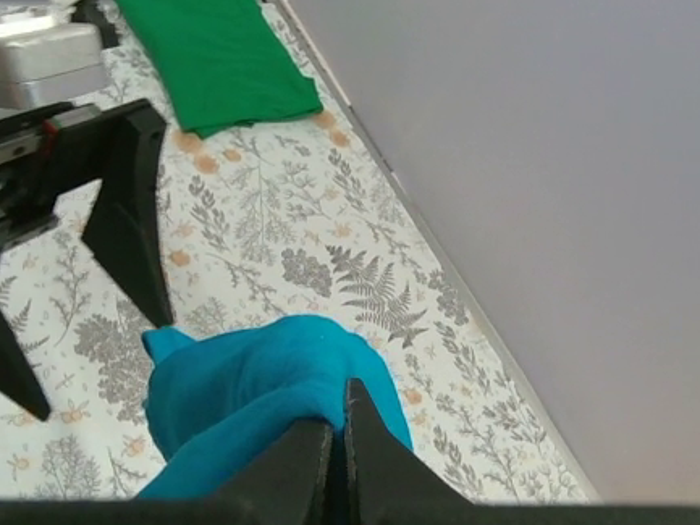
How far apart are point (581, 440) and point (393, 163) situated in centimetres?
44.1

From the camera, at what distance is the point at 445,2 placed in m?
0.771

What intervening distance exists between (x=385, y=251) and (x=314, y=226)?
95mm

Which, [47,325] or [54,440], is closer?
[54,440]

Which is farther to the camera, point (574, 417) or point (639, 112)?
point (574, 417)

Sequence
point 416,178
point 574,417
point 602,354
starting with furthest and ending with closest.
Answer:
point 416,178, point 574,417, point 602,354

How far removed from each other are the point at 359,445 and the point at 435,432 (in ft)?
2.000

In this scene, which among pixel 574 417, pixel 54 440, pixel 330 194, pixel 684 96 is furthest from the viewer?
pixel 330 194

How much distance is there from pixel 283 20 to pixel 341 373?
3.101ft

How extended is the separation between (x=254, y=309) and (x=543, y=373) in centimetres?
35.8

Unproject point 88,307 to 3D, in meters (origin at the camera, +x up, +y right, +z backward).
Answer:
(-0.044, -0.255, -0.614)

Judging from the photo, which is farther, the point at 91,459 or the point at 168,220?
the point at 168,220

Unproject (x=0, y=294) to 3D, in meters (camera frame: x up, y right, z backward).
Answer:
(-0.030, -0.327, -0.589)

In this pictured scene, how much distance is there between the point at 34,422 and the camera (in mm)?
536

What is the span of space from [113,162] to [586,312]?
54.3 centimetres

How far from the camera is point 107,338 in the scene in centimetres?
60.4

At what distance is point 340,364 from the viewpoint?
0.144 metres

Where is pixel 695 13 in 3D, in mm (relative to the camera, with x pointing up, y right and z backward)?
(212, 295, -555)

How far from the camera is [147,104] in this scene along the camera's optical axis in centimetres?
32.1

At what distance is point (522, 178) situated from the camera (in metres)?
0.733

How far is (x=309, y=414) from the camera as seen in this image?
11.6 centimetres

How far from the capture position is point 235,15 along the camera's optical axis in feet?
3.013

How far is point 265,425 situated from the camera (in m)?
0.119
